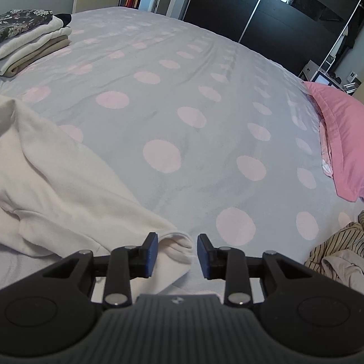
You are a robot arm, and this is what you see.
1. How far does the garment @ (x=50, y=179) sit from the spot at pixel (x=216, y=36)? Answer in centimetres.
approximately 131.6cm
2. For this image, determine the depth of the spot at pixel (x=216, y=36). Answer in centimetres.
approximately 109.2cm
3. Distance, the spot at pixel (x=346, y=88) to the spot at pixel (x=205, y=24)? Answer in centimetres.
approximately 161.9cm
4. Find the difference in distance from the camera, the spot at pixel (x=106, y=81) versus the garment @ (x=50, y=179). Answer in centimetres.
approximately 23.0cm
5. Tell me how much more distant the spot at pixel (x=205, y=24) is than the spot at pixel (x=346, y=88). Answer in centimetres.
approximately 63.8cm
